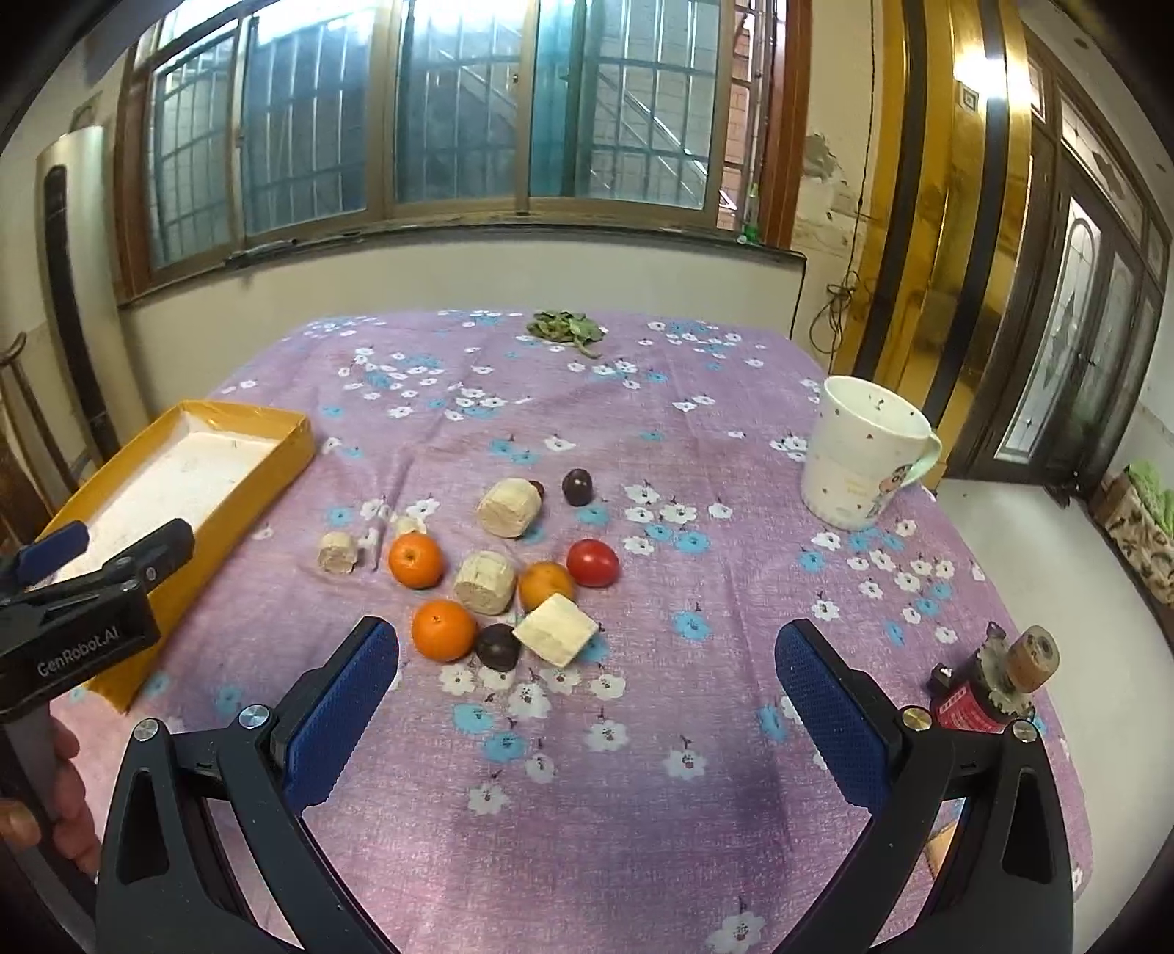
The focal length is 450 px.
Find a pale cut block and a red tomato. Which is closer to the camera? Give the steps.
Pale cut block: pixel (556, 630), depth ≈ 22.1 cm
Red tomato: pixel (593, 564), depth ≈ 27.1 cm
Comparison: 22.1 < 27.1
Answer: pale cut block
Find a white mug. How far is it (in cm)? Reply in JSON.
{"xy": [870, 445], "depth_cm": 28.0}
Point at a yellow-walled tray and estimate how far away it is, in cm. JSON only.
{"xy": [221, 521], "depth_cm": 25.8}
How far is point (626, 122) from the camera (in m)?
1.11
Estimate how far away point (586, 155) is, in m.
1.14
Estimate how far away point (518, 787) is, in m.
0.18
